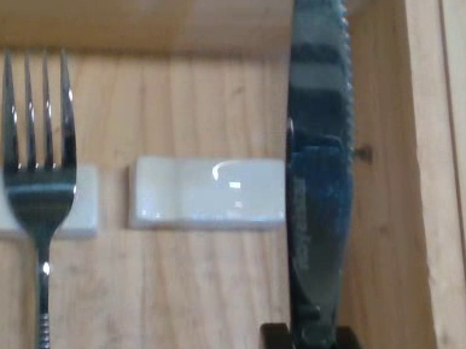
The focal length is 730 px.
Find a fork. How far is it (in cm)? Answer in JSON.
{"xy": [39, 188], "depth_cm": 33.4}
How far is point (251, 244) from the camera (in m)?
0.367
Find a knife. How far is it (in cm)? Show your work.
Location: (319, 163)
Edges: (286, 162), (351, 162)
Apparent size = 351 - 286 = 65 px
Actual size ≈ 1.5 cm
Distance = focal length × actual size / apparent size = 730 × 1.5 / 65 = 16.8 cm
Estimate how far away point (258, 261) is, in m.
0.365
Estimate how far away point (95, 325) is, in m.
0.349
